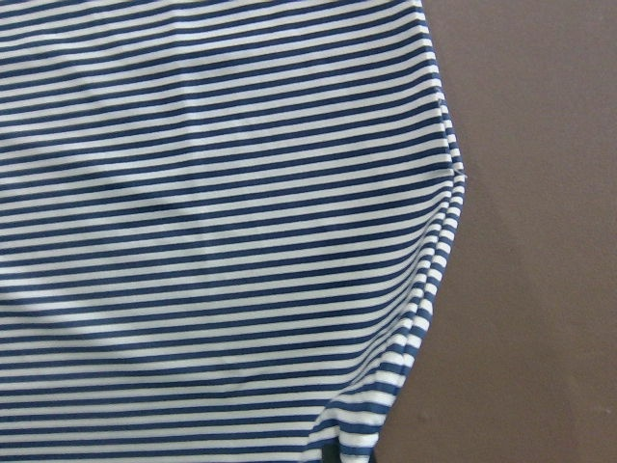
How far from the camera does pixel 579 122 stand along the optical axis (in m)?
0.195

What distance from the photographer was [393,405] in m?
0.197

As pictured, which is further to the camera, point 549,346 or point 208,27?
point 208,27

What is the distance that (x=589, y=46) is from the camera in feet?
0.644

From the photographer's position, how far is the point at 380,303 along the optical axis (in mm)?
195

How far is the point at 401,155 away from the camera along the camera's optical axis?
0.204 m

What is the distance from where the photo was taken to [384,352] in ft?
0.537

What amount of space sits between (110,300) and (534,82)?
221 mm

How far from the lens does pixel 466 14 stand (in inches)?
7.93

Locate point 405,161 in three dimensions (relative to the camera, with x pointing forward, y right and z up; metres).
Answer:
(0.203, 0.044, 0.031)

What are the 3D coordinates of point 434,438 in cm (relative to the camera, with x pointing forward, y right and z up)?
(19.5, 5.5, -9.1)

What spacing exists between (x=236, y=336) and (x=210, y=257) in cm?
3.9

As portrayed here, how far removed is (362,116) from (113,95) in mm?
126

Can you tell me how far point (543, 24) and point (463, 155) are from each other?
0.225 feet

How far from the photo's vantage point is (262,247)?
20.7 cm

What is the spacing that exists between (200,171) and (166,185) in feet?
0.059

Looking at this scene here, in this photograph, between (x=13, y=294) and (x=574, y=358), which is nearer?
(x=574, y=358)

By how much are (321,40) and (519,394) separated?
18.4cm

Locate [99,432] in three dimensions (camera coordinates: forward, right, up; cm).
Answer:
(20.8, -9.8, -9.5)

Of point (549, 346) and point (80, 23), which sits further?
point (80, 23)

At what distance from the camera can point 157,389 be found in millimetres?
208
